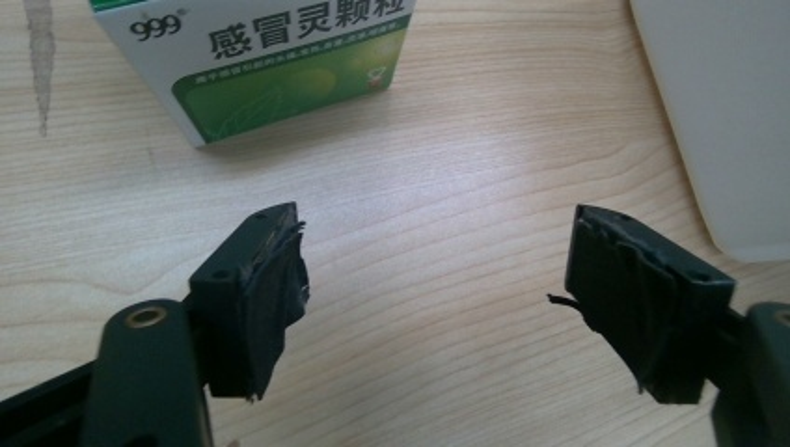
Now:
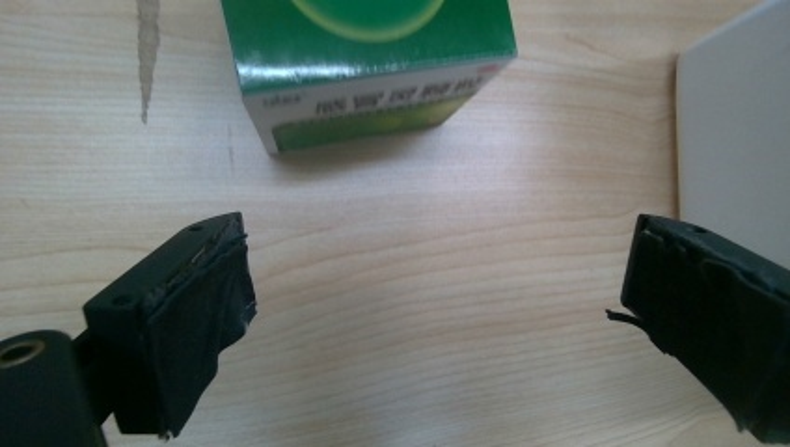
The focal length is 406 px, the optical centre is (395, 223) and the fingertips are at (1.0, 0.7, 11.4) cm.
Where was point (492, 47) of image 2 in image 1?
out of view
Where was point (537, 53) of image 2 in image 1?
[476, 3]
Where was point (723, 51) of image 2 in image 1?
out of view
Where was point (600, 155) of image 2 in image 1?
[572, 95]
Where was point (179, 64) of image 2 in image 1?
[81, 68]
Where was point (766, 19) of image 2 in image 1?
out of view
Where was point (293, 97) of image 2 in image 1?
[171, 22]
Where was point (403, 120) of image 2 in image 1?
[336, 75]
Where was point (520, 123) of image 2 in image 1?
[475, 75]
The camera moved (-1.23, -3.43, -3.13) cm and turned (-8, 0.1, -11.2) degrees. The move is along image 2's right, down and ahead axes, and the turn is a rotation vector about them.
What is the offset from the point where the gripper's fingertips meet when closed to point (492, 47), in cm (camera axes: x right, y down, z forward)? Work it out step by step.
In image 1: out of view, so can't triangulate
Depth by eye ≈ 12.4 cm
Right of the camera = (x - centre x) * depth / focal length = (492 - 395) * 12.4 / 406 = 3.0 cm
Down from the camera = (y - centre y) * depth / focal length = (47 - 223) * 12.4 / 406 = -5.4 cm
From the fingertips = (right, down, depth) - fingertips = (3.0, -5.4, 12.4) - (1.0, 0.7, 11.4) = (2.0, -6.1, 1.0) cm
Is that point where the fingertips would close? no
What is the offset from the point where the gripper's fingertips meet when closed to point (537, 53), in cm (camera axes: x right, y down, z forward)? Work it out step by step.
In image 1: (476, 3)
Lens distortion: small
Without the rotation = (476, 3) rotated by (8, -0.1, 11.2) degrees = (533, -54)
Parallax in y = -54 - 53 = -107 px
Pixels from centre = -54 - 223 = -277 px
Depth = (focal length * move down - pixels from centre * move ahead) / parallax = (406 * (-3.43) - (-277) * (-3.13)) / (-107) = (-1392.58 - 867.01) / (-107) = -2259.59 / (-107) = 21.1 cm
Right of the camera ≈ 7.5 cm
Down from the camera ≈ -9.0 cm
From the fingertips = (right, down, depth) - fingertips = (7.5, -9.0, 21.1) - (1.0, 0.7, 11.4) = (6.5, -9.7, 9.7) cm
Is that point where the fingertips would close? no
